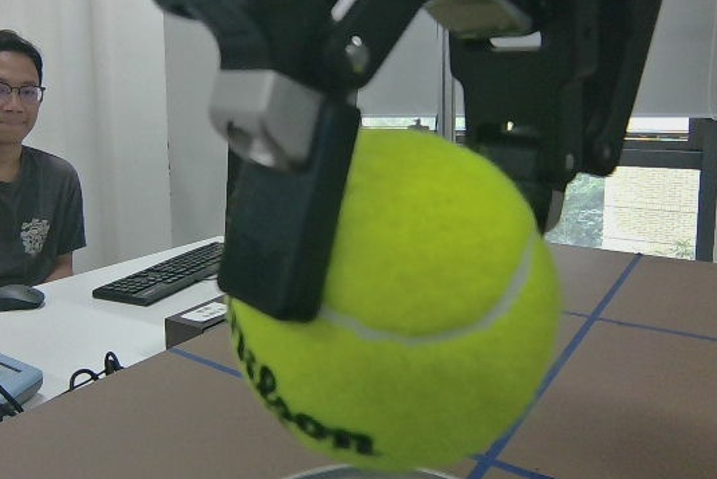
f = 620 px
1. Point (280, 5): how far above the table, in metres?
0.335m.
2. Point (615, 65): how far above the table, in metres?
0.322m.
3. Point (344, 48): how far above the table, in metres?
0.325m.
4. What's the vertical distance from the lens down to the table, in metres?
0.318m.
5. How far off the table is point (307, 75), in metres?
0.319m.
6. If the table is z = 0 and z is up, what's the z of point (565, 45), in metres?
0.329m.
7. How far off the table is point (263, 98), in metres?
0.313m.
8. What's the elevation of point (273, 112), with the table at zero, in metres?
0.310m.
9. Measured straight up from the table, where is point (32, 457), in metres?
0.000m.
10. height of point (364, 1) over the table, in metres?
0.337m.
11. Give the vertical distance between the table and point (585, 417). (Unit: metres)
0.000m.
